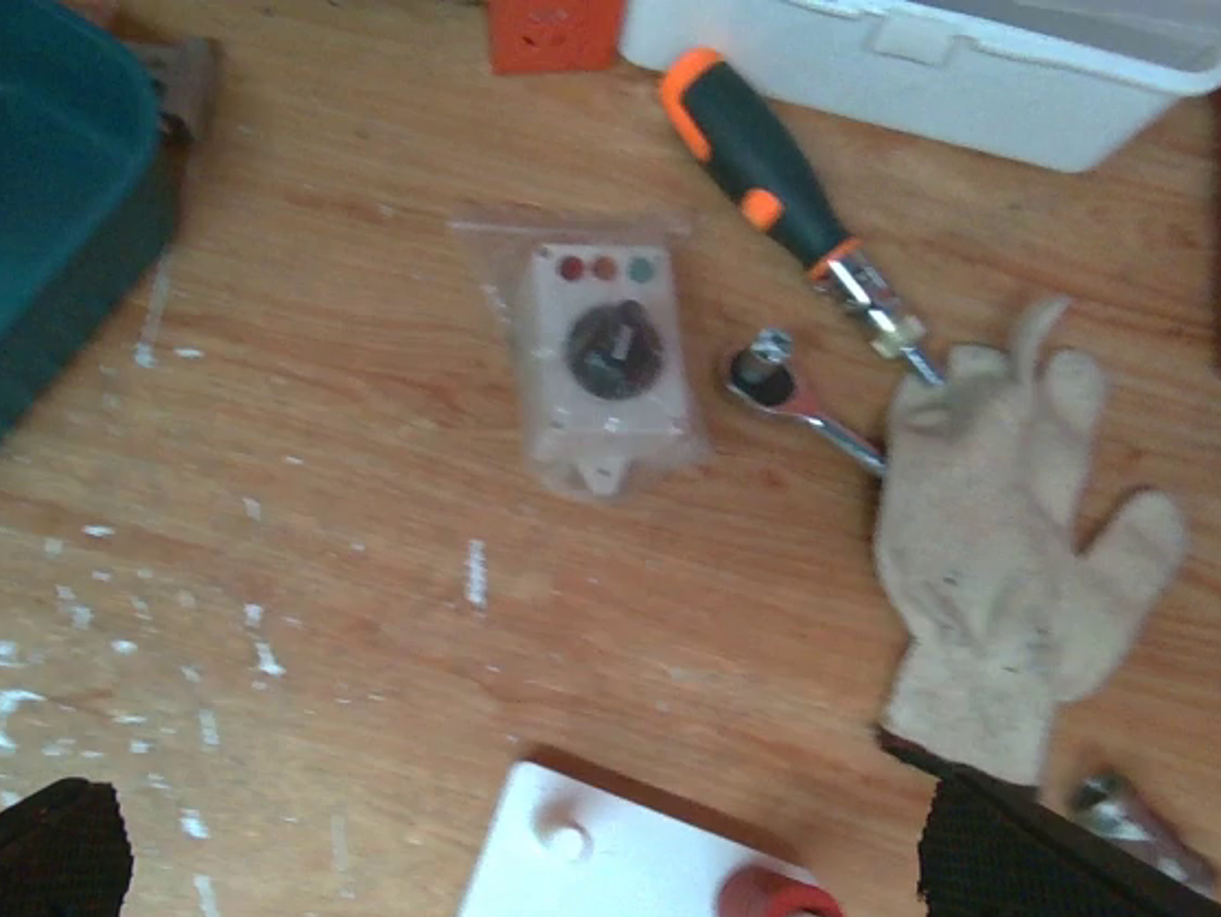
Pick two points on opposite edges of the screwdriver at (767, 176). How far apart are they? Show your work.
Actual size ≈ 18.5 cm
Opposite edges: (677, 63), (934, 384)
Size in the image = √((934 - 677)² + (384 - 63)²) = 411 px
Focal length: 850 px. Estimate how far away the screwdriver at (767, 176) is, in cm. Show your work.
Distance from the camera = focal length · actual size / size in the image = 850 · 18.5 / 411 = 38.3 cm
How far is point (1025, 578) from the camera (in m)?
0.341
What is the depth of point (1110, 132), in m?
0.387
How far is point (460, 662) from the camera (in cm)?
34.0
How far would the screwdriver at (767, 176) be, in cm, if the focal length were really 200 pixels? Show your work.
Distance from the camera = focal length · actual size / size in the image = 200 · 18.5 / 411 = 9.0 cm
